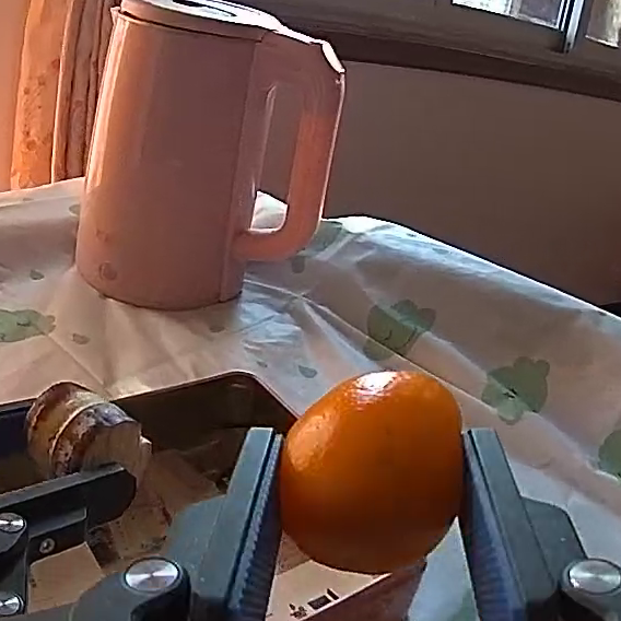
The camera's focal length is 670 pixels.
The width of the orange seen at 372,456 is three centimetres.
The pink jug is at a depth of forty-two centimetres.
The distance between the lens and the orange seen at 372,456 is ten centimetres.
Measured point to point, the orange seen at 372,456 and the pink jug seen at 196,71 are thirty-seven centimetres apart.
